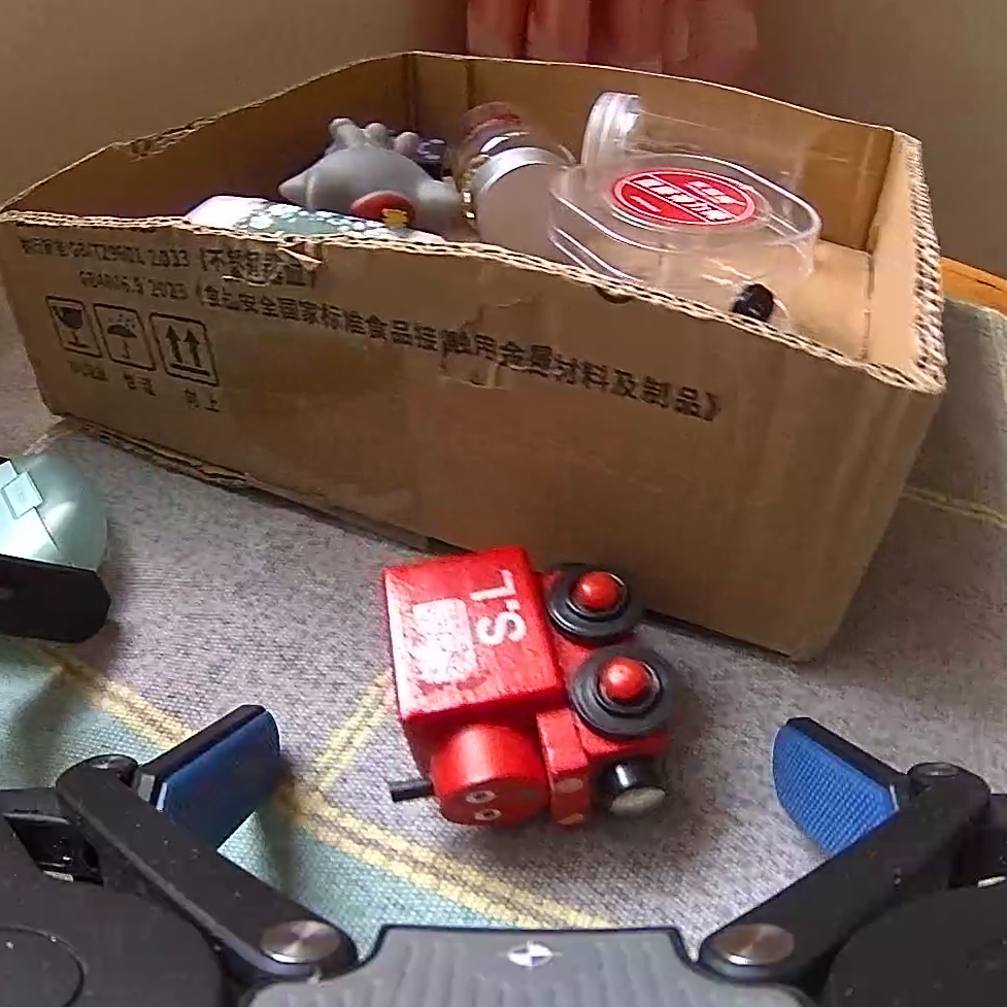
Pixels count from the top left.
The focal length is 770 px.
[request] what's the real distance the grey elephant toy at (368, 172) to the red wooden toy train at (529, 702)
[reply] Just about 7.0 inches.
[request] check: width of the red wooden toy train < 1 inch?
[reply] nope
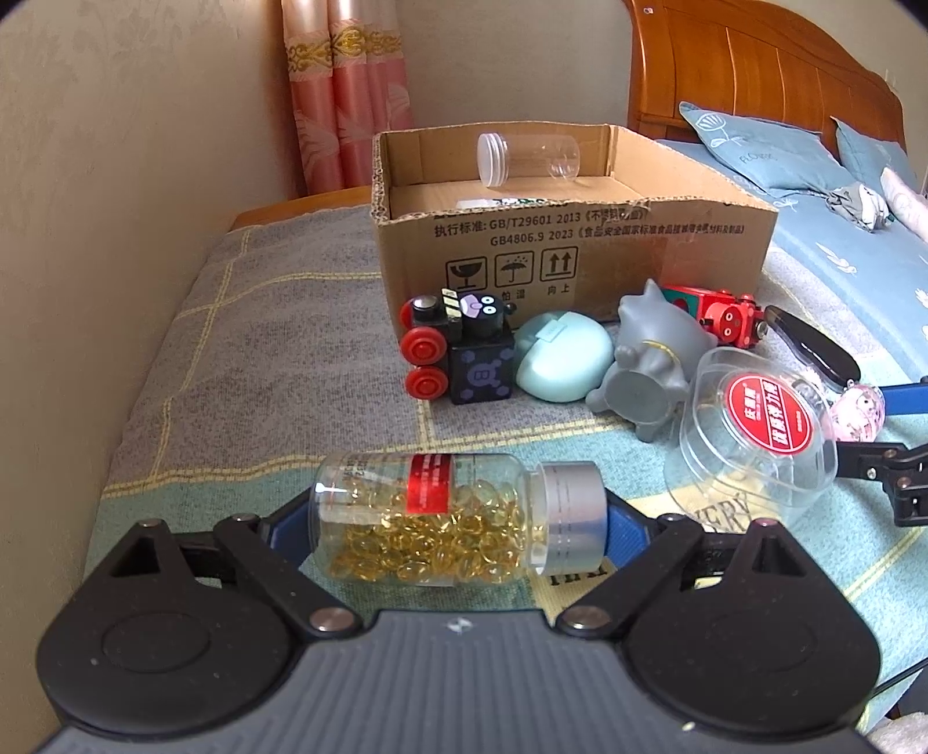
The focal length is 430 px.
[request] what's the real distance the cardboard box at (642, 213) to the black toy train at (459, 344)
[reply] Just about 4.7 inches.
[request] check: width of the black toy train < 1 inch?
[reply] nope
